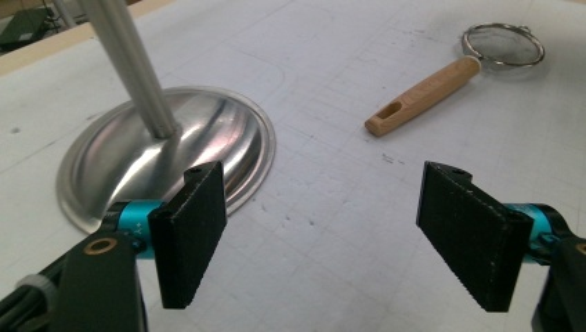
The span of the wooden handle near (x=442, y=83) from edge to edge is 2 centimetres.
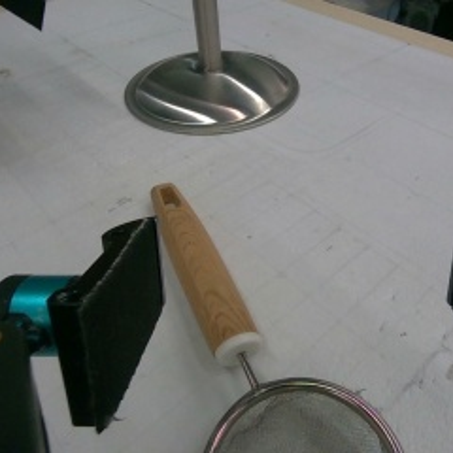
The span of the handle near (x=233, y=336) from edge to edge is 2 centimetres.
